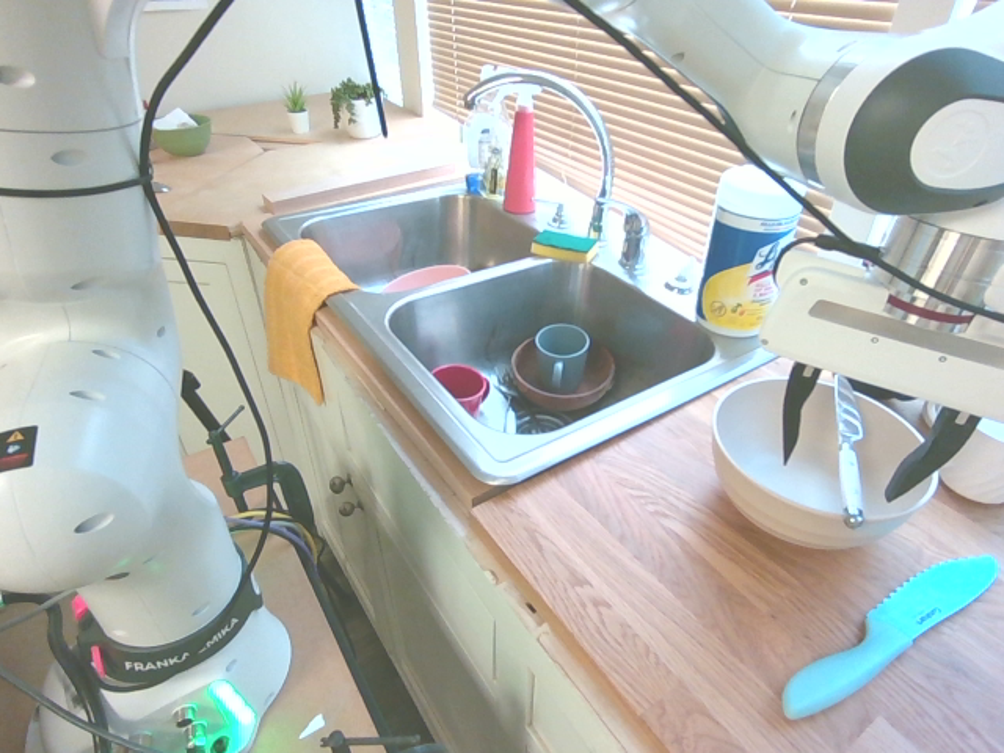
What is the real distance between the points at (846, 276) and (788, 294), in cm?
3.9
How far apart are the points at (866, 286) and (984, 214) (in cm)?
8.1
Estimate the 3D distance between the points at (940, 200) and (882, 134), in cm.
5.3
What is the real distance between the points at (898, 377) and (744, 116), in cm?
21.8
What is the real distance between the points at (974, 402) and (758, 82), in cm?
26.8
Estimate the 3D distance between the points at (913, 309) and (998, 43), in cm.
16.1
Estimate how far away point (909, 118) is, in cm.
31.4
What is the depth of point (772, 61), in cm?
40.5
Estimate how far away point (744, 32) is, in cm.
39.5
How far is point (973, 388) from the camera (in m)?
0.426
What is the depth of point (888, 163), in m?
0.327
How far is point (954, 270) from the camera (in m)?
0.383
